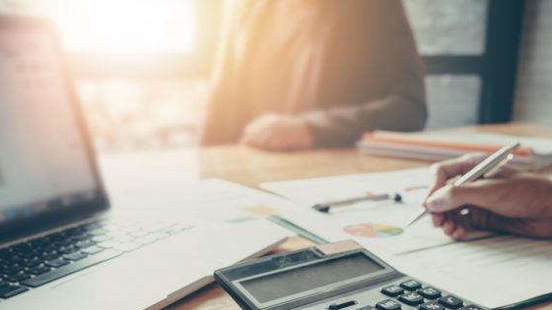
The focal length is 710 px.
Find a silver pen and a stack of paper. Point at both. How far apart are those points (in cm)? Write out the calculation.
Silver pen: pixel (479, 172), depth ≈ 64.9 cm
Stack of paper: pixel (465, 145), depth ≈ 95.1 cm
Offset across the image ≈ 9.3 cm
Depth offset = 95.1 - 64.9 = 30.2 cm
Total distance = √(offset across the image² + depth offset²) = √(9.3² + 30.2²) = 31.6 cm
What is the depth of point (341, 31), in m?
1.406
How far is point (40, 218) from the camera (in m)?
0.639
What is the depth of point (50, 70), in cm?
68.1
